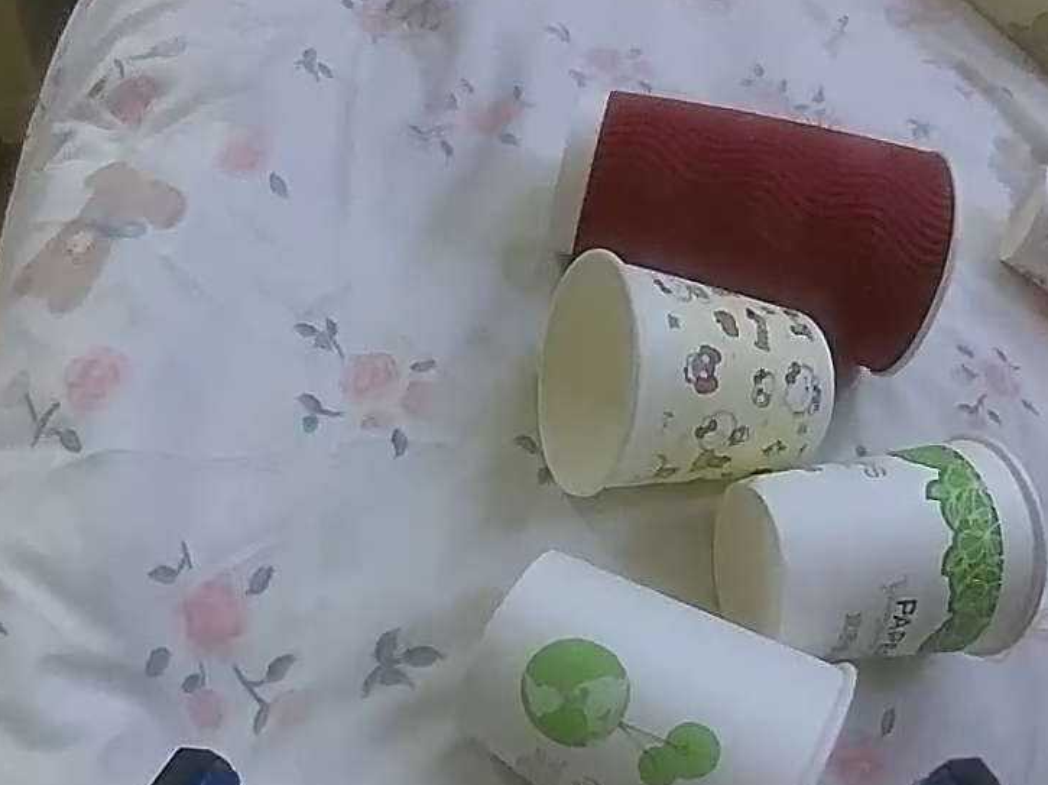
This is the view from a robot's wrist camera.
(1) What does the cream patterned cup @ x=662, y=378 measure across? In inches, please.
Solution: around 2.2 inches
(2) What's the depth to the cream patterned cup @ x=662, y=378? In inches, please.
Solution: around 8.9 inches
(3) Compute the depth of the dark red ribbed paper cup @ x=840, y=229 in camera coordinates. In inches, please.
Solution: around 10.3 inches
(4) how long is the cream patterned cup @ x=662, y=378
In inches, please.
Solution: around 3.5 inches
